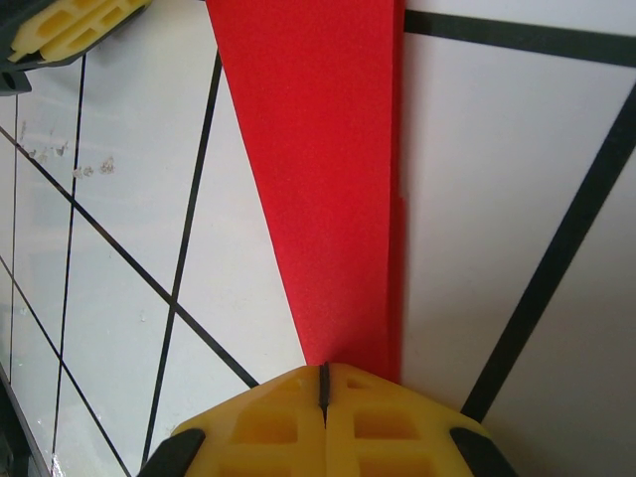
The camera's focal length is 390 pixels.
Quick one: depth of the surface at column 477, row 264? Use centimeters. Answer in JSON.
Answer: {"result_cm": 7.2}
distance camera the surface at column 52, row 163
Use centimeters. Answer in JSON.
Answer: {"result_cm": 21.1}
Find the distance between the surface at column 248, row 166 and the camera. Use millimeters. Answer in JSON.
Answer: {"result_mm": 109}
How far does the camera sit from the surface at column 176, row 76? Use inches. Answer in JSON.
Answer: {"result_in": 5.0}
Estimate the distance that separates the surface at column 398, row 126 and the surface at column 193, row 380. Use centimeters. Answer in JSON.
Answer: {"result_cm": 11.0}
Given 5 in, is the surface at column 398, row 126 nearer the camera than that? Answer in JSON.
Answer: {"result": true}
